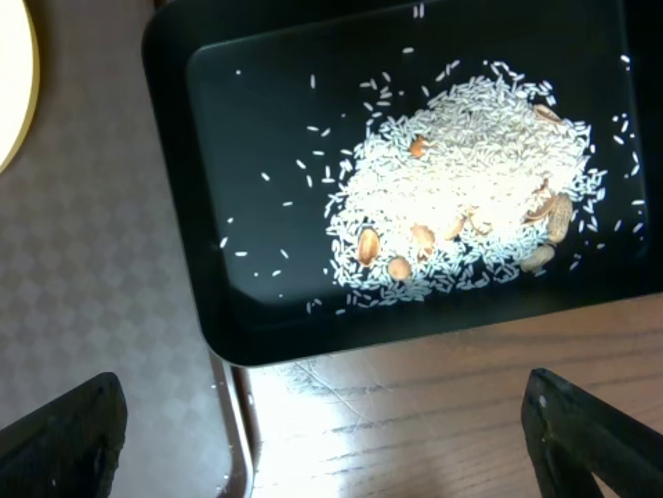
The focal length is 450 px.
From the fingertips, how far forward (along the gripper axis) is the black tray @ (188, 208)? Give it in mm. approx. 152 millimeters
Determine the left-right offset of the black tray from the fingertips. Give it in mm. left 68 millimeters
